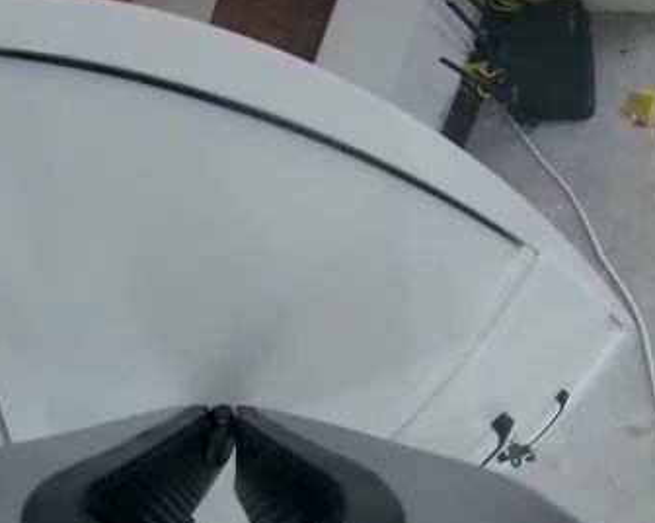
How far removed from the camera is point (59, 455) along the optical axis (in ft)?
0.144

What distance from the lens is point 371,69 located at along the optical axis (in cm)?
46.8

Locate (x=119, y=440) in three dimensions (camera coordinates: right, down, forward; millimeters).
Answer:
(-55, 52, 61)

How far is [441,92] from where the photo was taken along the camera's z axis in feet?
1.977

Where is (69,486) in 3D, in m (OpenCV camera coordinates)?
(-0.049, 0.049, 0.036)

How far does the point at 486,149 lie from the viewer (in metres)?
0.639

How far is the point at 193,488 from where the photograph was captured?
0.080m

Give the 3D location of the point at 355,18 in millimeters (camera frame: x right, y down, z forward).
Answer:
(72, -388, 418)

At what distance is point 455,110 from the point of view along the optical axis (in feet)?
2.082

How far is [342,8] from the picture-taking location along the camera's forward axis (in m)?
0.403

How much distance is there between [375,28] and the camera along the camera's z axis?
1.436ft

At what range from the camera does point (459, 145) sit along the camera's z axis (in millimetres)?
678
